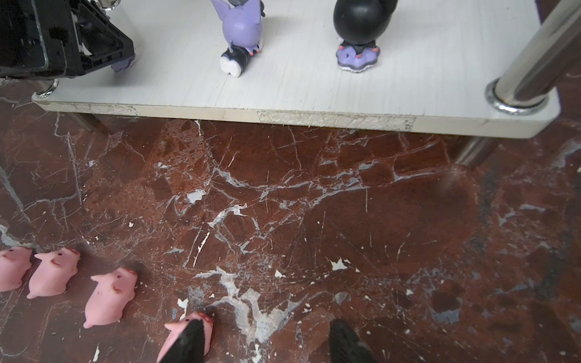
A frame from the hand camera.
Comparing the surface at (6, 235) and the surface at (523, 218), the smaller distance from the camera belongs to the surface at (523, 218).
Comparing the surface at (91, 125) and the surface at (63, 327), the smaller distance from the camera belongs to the surface at (63, 327).
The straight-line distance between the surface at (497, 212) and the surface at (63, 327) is 15.5 inches.
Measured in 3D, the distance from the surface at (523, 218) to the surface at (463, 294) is 2.9 inches.
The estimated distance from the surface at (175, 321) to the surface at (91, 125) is 11.6 inches.
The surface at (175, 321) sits 7.7 inches from the camera.
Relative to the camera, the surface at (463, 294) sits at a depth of 7.2 inches.
